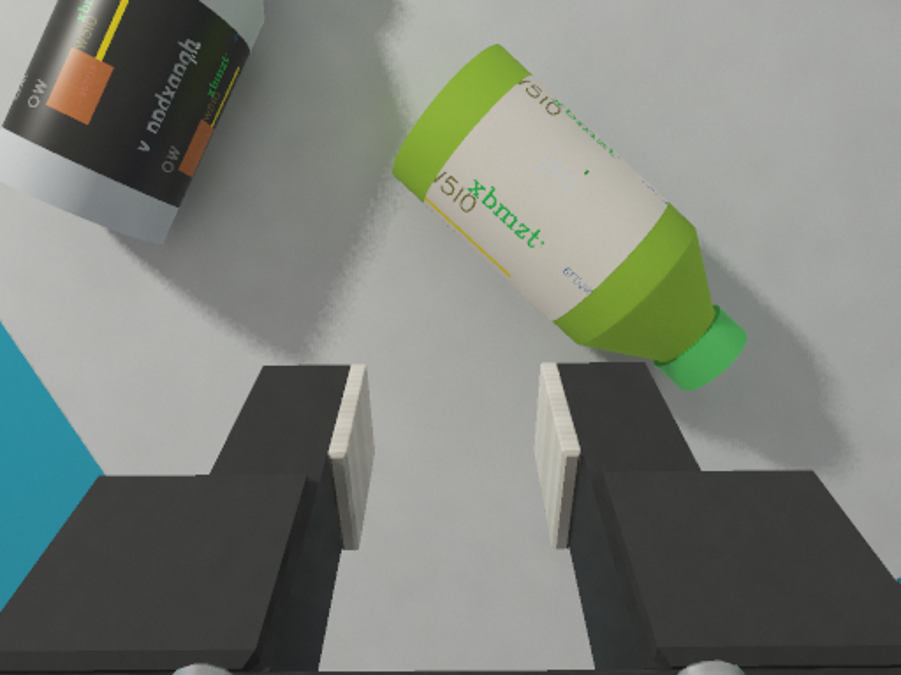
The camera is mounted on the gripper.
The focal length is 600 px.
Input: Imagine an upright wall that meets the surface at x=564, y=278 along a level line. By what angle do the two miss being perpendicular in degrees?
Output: 40
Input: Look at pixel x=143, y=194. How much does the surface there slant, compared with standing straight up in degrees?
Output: 27
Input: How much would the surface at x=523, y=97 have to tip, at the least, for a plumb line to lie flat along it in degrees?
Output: 59
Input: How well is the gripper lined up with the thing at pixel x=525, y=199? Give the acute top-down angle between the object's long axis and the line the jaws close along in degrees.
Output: 43
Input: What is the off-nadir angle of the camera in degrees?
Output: 2
